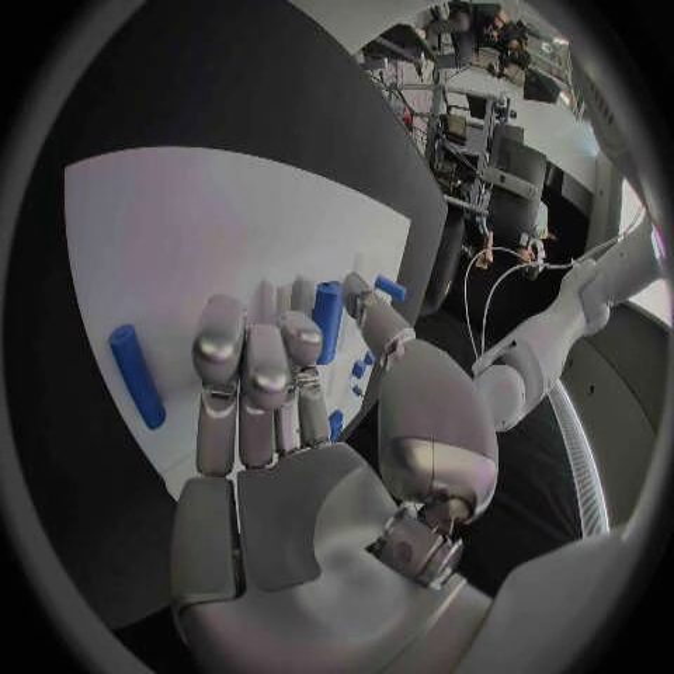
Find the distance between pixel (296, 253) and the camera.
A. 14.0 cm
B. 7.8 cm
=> A.
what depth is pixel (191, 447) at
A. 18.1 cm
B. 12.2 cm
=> B.
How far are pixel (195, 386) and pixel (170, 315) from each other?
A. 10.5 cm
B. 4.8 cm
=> B.
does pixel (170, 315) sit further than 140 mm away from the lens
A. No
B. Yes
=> A.
